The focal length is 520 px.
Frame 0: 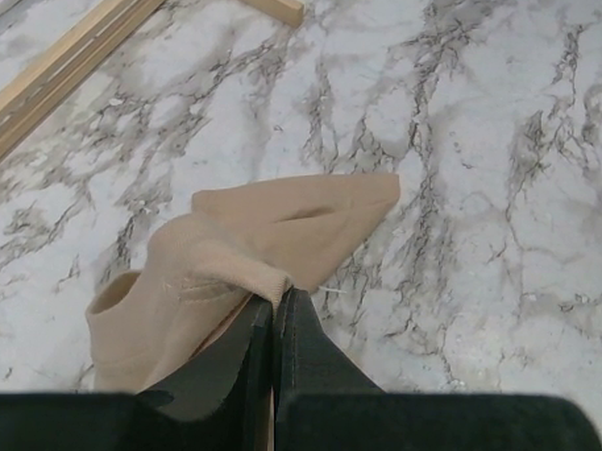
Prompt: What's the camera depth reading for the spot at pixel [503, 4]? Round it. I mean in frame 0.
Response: around 0.58 m

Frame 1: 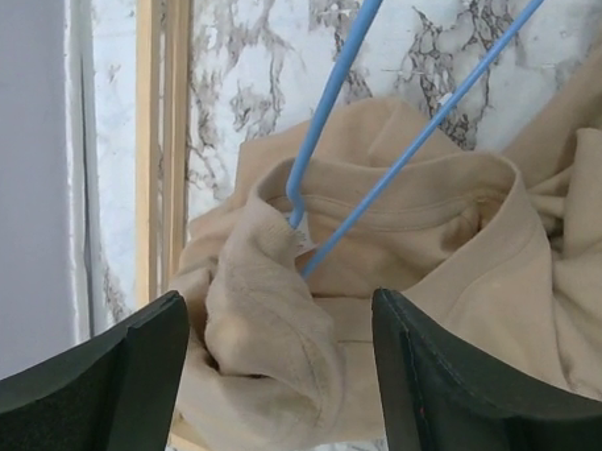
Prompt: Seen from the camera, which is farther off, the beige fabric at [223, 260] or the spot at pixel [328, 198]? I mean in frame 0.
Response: the spot at pixel [328, 198]

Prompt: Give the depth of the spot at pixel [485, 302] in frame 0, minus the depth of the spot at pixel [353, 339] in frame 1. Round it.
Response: 0.16 m

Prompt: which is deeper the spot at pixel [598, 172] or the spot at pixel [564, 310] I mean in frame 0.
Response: the spot at pixel [598, 172]

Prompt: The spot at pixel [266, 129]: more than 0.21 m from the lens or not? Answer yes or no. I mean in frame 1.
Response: yes

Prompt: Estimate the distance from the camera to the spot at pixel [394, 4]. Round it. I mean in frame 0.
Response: around 0.56 m

